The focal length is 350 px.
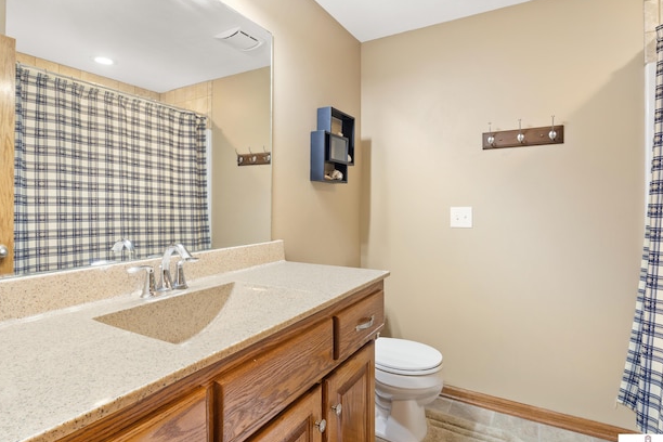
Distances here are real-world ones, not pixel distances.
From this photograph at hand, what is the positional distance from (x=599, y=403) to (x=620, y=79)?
1.64 metres

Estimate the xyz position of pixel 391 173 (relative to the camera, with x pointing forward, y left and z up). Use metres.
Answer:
(2.32, -0.40, 0.32)

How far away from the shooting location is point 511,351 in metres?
1.99

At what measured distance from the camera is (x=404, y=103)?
227 cm

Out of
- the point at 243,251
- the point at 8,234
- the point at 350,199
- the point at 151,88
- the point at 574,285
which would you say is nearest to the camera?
the point at 8,234

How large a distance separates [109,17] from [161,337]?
96 centimetres

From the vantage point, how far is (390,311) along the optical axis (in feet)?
7.68

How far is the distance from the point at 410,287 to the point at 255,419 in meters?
1.68

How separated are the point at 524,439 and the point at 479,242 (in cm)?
102

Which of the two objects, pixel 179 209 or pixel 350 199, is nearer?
pixel 179 209

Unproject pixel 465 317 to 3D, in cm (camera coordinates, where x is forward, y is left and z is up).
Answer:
(211, -81, -59)

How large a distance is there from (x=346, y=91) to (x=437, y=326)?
161 centimetres

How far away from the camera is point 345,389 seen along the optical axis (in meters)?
1.10

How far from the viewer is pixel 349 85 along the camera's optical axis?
2274 mm

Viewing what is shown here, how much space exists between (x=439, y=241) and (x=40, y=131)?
1.95 meters

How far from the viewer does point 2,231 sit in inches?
33.2

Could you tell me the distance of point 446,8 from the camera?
1979 millimetres

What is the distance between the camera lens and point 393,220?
2324 millimetres

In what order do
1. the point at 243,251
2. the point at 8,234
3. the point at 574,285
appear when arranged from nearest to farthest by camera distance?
the point at 8,234
the point at 243,251
the point at 574,285

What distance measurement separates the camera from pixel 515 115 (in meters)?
1.96

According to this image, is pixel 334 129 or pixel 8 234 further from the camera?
pixel 334 129

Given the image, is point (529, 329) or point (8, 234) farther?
point (529, 329)

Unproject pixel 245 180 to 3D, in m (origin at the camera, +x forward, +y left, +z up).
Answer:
(1.51, 0.37, 0.18)
